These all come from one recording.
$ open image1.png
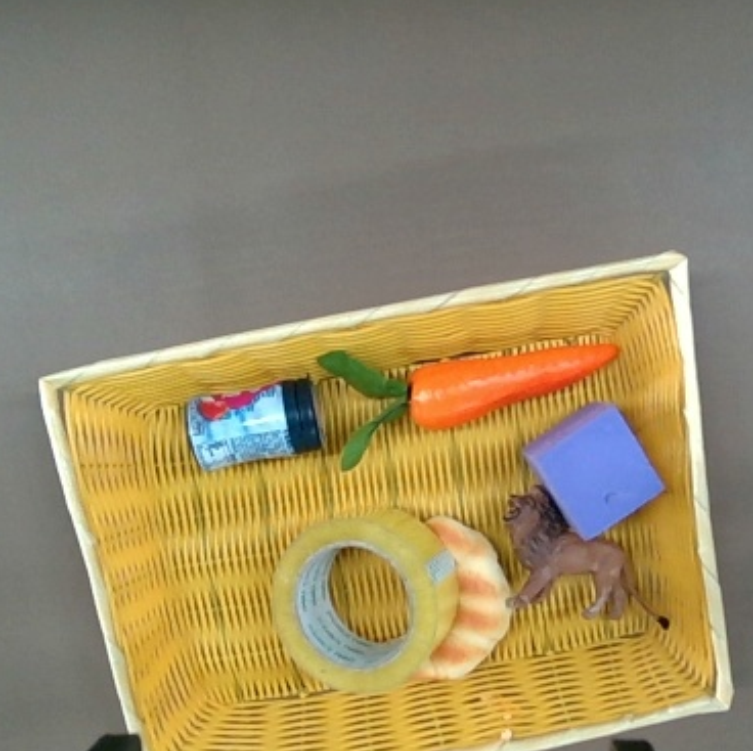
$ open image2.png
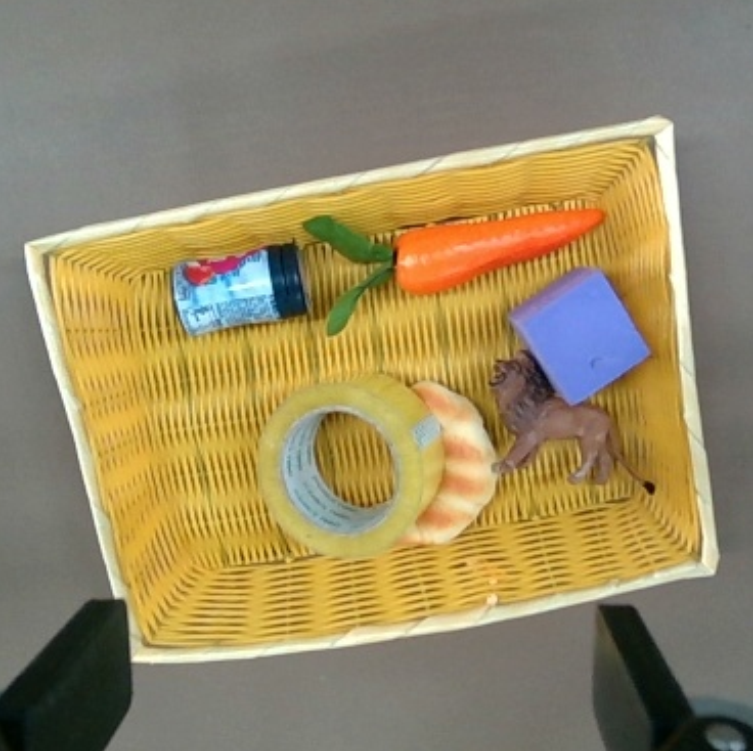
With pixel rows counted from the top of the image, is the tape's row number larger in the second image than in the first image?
no
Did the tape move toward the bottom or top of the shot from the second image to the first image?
bottom
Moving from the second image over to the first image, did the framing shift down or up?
up
